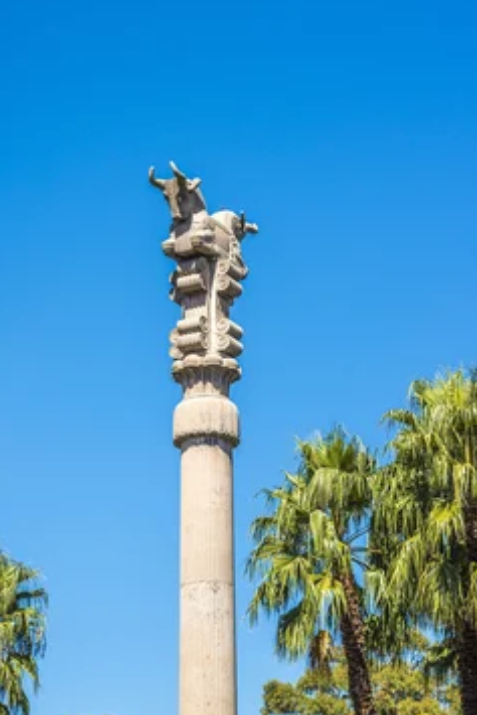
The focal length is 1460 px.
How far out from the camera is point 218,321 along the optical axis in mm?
18762

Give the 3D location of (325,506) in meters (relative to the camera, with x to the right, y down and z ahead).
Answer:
(1.58, 2.73, 26.84)

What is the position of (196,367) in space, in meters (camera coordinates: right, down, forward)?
(-0.54, 0.13, 18.54)

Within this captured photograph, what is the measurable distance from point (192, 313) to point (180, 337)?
1.16 ft

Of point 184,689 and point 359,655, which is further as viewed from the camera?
point 359,655

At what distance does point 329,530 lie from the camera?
26501mm

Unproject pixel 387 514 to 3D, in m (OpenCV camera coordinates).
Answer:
(2.63, 2.78, 25.93)

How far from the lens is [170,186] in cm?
1905

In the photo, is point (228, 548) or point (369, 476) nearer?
point (228, 548)

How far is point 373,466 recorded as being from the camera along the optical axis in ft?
90.5

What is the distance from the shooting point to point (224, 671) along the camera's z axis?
16.9 meters

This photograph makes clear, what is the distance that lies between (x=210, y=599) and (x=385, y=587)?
9665mm

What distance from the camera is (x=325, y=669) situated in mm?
26609

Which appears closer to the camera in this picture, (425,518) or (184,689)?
(184,689)

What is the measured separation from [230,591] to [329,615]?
9.03 m

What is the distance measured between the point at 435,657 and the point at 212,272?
1328 centimetres

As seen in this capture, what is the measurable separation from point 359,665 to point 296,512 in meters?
2.98

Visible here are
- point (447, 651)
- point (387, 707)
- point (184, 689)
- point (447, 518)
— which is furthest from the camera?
point (387, 707)

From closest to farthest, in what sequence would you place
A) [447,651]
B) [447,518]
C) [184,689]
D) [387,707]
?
1. [184,689]
2. [447,518]
3. [447,651]
4. [387,707]

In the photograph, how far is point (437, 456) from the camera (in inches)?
970

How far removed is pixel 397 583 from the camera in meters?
24.9

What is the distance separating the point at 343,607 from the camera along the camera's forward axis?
85.6 ft

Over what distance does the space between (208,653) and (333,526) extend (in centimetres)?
997
